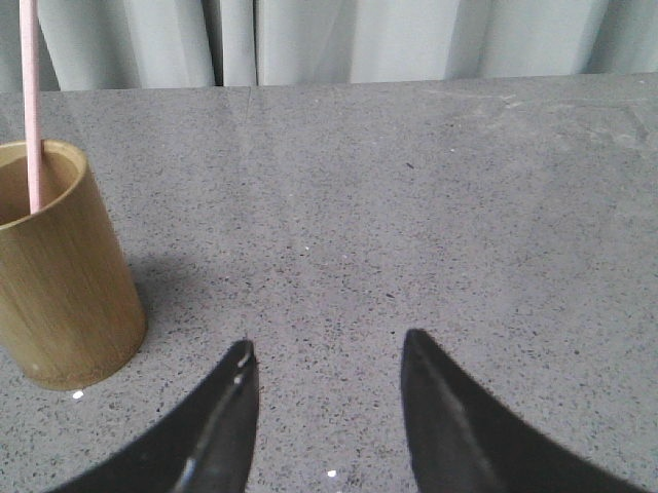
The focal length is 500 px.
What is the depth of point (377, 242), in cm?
41.0
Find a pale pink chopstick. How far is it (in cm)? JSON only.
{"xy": [31, 117], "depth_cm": 27.9}
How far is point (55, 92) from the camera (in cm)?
61.4
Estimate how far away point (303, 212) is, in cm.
44.1
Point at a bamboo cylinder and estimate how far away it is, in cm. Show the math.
Position in the image: (72, 313)
Opposite edges: (72, 145), (72, 388)
Size in pixels = 388 - 145 = 243 px
Real size ≈ 14.4 cm
Depth = focal length × real size / size in pixels = 500 × 14.4 / 243 = 29.6 cm
